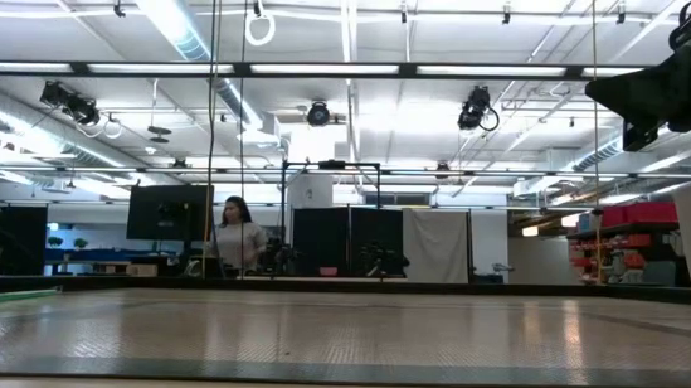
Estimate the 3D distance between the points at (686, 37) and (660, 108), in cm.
9.6
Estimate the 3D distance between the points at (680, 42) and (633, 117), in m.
0.094
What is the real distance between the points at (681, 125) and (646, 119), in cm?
3.7
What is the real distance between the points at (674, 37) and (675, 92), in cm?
10.0
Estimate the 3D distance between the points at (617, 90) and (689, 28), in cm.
9.9
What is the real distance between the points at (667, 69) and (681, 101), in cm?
3.9
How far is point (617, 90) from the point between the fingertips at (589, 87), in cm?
2.5
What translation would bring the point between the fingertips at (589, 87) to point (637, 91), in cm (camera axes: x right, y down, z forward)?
3.3, 1.1, -2.1
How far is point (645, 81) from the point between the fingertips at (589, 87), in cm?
4.5
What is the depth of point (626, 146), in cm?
46.8
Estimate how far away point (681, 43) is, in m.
0.414
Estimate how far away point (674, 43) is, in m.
0.423
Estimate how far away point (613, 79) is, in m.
0.394
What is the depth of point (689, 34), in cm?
40.3
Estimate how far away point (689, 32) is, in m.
0.402
